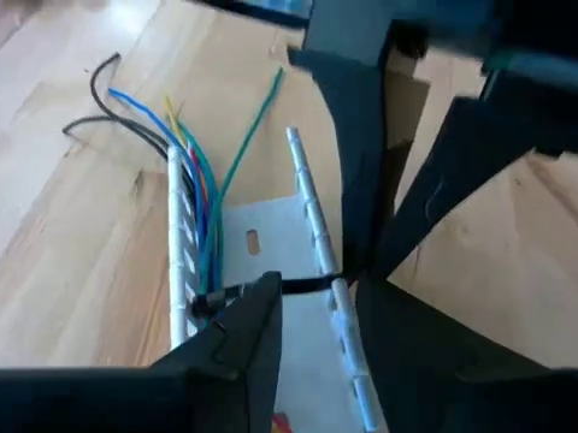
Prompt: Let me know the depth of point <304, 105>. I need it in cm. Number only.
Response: 23.4

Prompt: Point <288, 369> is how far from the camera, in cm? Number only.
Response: 14.1

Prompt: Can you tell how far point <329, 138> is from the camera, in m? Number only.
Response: 0.219

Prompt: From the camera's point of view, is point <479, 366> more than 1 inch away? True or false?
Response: true

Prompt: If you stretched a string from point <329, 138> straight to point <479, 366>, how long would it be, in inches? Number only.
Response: 6.9

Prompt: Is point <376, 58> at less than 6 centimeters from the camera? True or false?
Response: false

